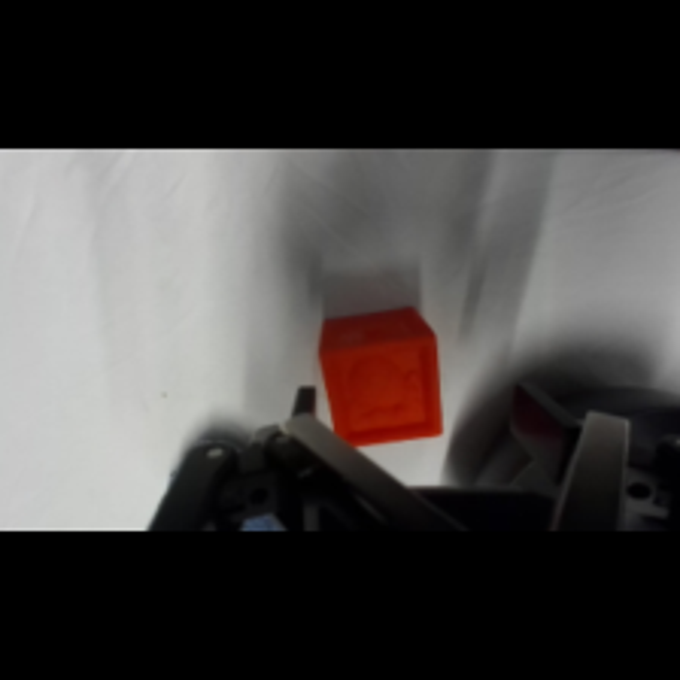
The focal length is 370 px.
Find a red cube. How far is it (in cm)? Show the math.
Position in the image: (380, 371)
Edge pixels: (373, 316), (391, 443)
Size in pixels = √((391 - 373)² + (443 - 316)²) = 128 px
Actual size ≈ 6.7 cm
Distance = focal length × actual size / size in pixels = 370 × 6.7 / 128 = 19.4 cm
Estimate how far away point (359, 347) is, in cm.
17.5
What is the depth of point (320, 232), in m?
0.200
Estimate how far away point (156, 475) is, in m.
0.245
